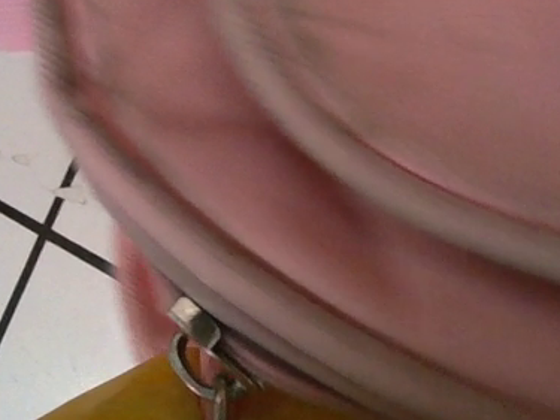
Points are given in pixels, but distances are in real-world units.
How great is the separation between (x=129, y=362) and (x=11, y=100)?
3.97 inches

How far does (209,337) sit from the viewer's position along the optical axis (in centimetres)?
8.6

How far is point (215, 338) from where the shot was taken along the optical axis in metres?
0.086

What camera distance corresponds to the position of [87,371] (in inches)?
7.38

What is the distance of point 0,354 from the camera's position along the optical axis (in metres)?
0.194

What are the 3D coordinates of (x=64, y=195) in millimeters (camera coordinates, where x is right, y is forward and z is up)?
(-73, 193, 5)

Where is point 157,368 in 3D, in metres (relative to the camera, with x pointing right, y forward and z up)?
(-0.017, 0.084, -0.022)

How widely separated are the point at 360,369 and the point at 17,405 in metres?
0.158

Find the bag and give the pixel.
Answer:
(442, 26)

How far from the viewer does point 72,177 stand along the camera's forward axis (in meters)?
0.193

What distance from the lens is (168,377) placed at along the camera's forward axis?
0.269 feet

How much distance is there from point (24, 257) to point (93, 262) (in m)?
0.027

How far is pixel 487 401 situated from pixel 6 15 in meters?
0.198

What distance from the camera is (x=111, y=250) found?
7.43 inches

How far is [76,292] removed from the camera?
190 millimetres
